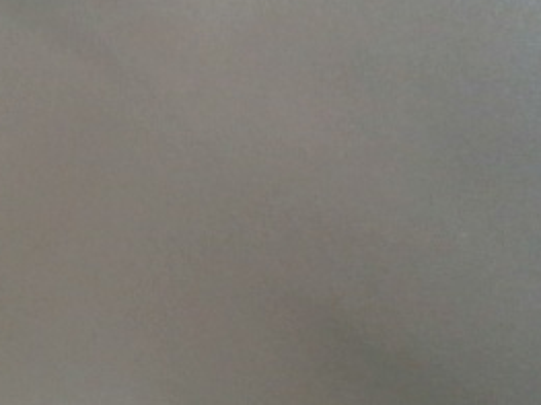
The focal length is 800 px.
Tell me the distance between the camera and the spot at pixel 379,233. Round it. about 13 inches
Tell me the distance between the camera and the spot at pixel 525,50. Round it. about 12 inches
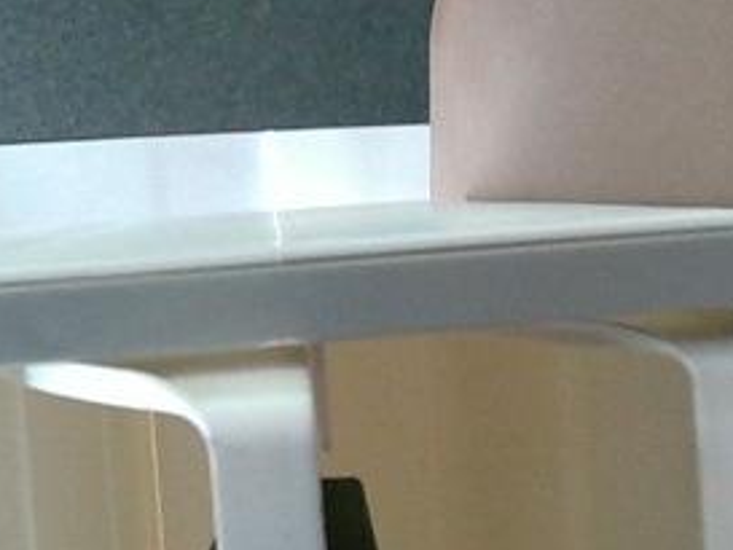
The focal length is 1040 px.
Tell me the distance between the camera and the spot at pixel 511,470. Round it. about 11 inches
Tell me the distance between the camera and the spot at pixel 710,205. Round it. about 9 inches
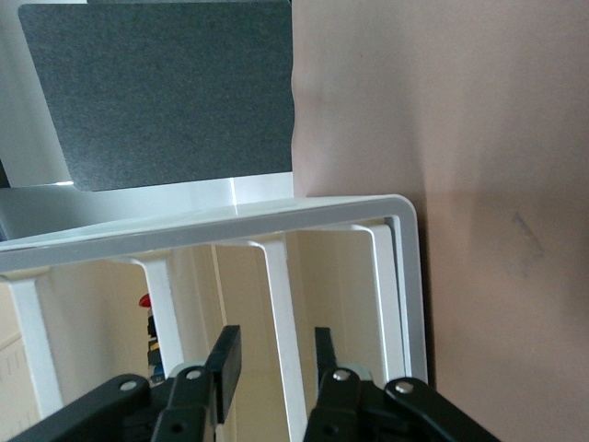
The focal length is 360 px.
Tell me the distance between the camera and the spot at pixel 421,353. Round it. about 9 inches
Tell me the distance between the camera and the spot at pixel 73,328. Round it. about 8 inches
